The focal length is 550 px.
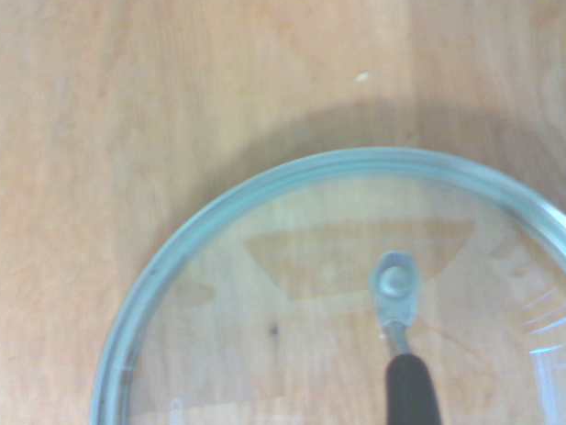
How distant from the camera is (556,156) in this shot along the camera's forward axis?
7.18 inches

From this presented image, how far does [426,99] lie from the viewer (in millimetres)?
182

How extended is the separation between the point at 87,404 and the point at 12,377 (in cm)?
2.6

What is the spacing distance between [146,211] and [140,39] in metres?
0.06

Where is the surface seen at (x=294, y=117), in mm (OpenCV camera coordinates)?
(4, -31, 183)

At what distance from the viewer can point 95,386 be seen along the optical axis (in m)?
0.18

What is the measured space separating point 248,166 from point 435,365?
0.293ft

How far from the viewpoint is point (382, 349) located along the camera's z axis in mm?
183

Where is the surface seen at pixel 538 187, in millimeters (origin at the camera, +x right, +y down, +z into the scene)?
(83, -8, 182)

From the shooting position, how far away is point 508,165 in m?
0.18

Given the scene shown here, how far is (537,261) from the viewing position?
0.18 meters

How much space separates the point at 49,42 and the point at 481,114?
5.62 inches

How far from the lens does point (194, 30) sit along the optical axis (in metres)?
0.18

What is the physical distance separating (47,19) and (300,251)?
113 mm

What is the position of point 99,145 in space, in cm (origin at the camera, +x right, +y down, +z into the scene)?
(-6.0, -2.2, 18.3)

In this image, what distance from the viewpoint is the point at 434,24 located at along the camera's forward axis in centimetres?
18.2

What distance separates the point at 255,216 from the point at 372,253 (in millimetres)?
40

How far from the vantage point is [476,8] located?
18.2cm
